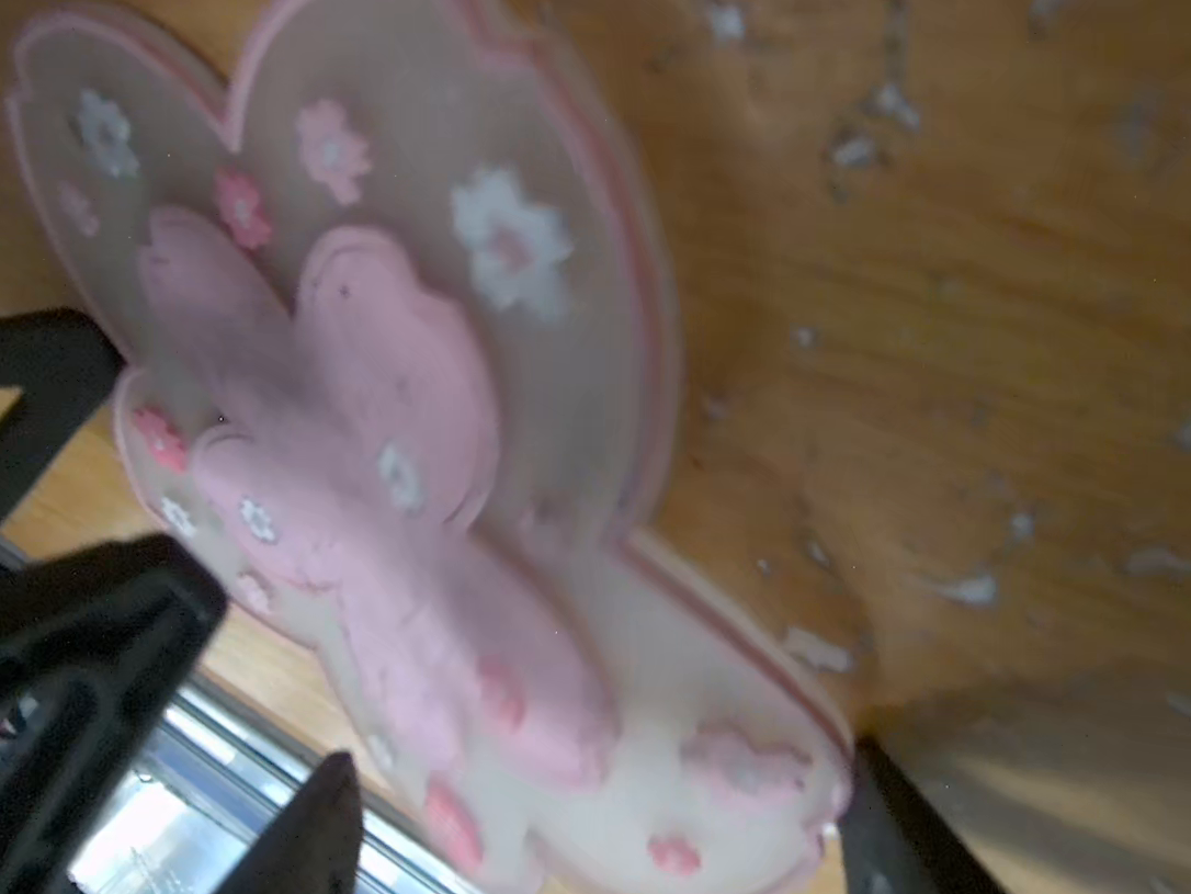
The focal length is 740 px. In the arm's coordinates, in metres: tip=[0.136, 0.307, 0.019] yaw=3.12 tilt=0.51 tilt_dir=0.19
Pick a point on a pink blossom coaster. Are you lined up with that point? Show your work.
Pink blossom coaster: at (362, 249)
Spot straight below the gripper: (616, 721)
Error right in the picture ≈ -0.038 m
Error up in the picture ≈ 0.057 m
Picture right, in the arm's axes = (cos(yaw), sin(yaw)) = (cos(3.12), sin(3.12)) = (-1.000, 0.022)
Picture up, in the arm's axes = (-sin(yaw), cos(yaw)) = (-0.022, -1.000)
Move = error right × picture right + error up × picture up = -0.038 × (-1.000, 0.022) + 0.057 × (-0.022, -1.000) = (0.037, -0.058) m
Target = tip + move = (0.136, 0.307) + (0.037, -0.058) = (0.173, 0.249) m
Length of the move = √(0.037² + (-0.058)²) = 0.069 m
Lined up (within 0.02 m)? 0.069 ≥ 0.02, so no
